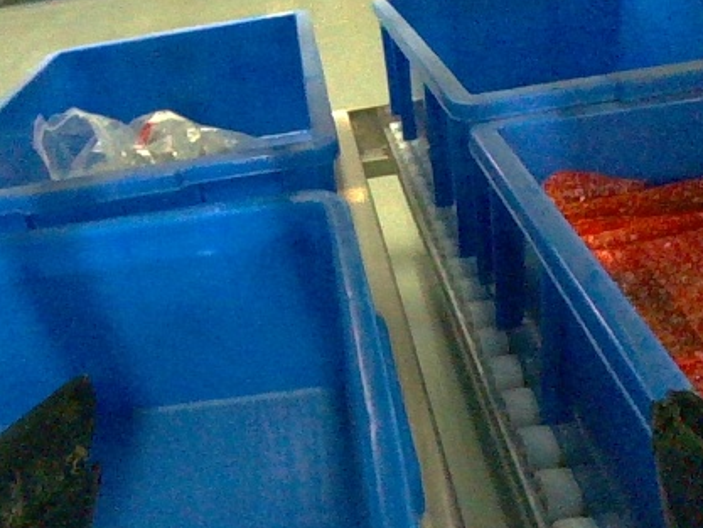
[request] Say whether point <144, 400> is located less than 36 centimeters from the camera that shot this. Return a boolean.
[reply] False
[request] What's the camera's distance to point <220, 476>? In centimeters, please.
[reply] 43.6 centimeters.
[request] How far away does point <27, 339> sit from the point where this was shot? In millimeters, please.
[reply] 446 millimeters.
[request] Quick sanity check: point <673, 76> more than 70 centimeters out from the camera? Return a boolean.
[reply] False
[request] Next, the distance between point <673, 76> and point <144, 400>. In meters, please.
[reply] 0.452 meters.
